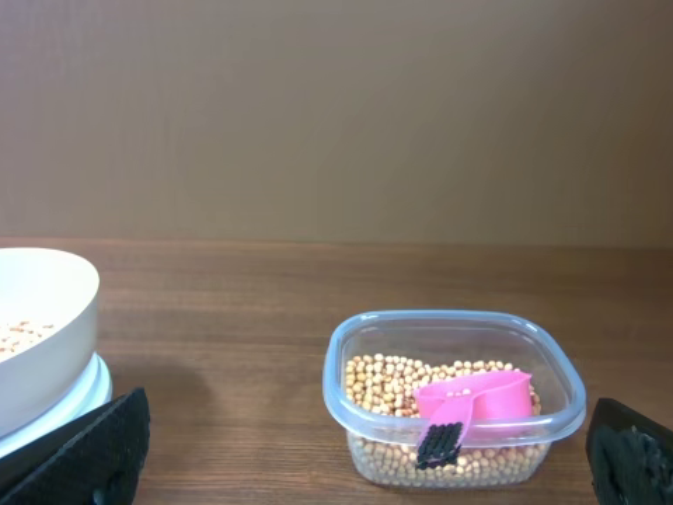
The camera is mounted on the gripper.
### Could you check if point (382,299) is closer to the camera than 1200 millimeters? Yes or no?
Yes

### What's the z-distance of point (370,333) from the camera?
Approximately 338 millimeters

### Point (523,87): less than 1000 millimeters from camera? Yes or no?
Yes

